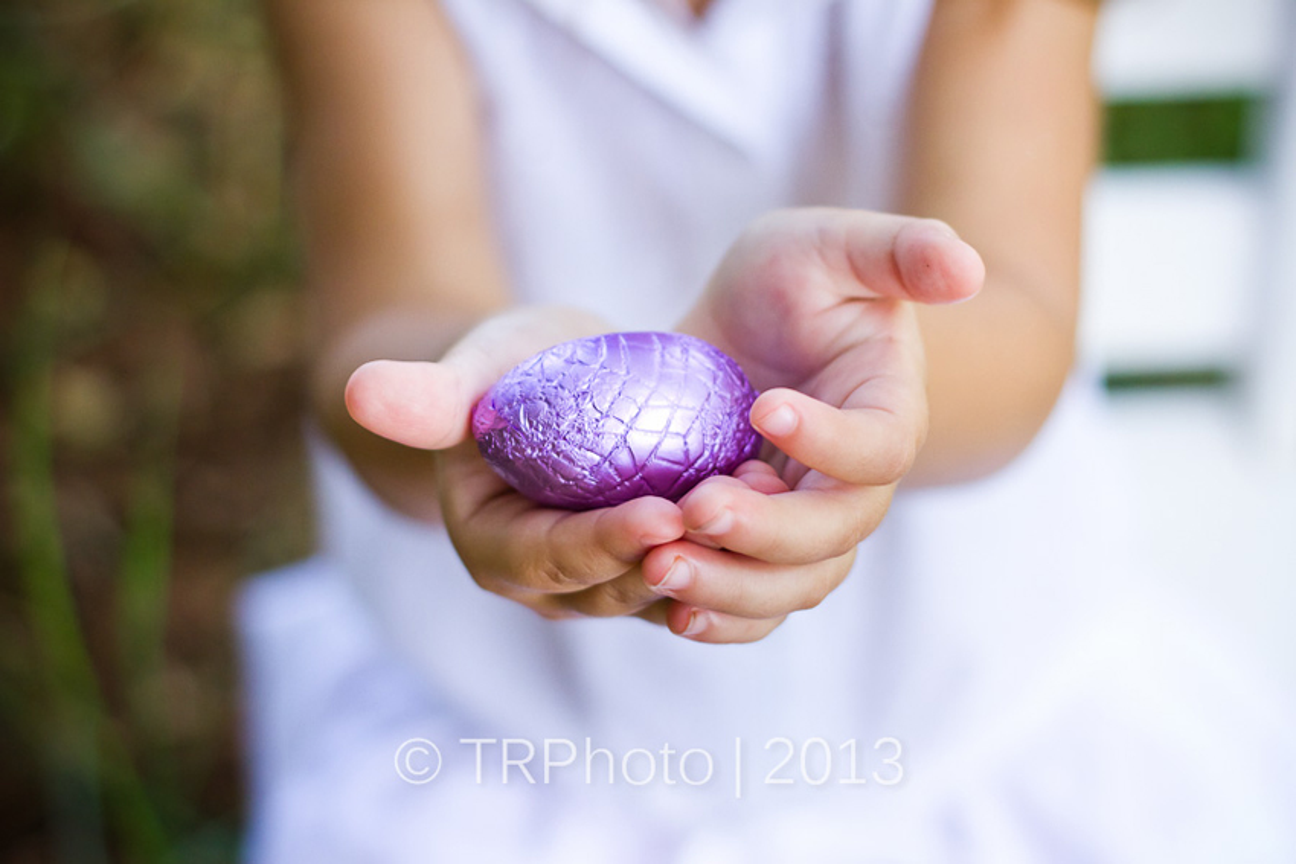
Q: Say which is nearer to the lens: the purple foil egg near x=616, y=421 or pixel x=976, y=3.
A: The purple foil egg near x=616, y=421
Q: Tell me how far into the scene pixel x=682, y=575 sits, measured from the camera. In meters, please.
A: 0.225 meters
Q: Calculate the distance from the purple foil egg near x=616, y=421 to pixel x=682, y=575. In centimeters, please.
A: 4.3 centimeters
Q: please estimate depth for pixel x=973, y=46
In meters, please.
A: 0.326 meters
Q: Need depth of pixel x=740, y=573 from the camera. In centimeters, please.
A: 23.1 centimeters
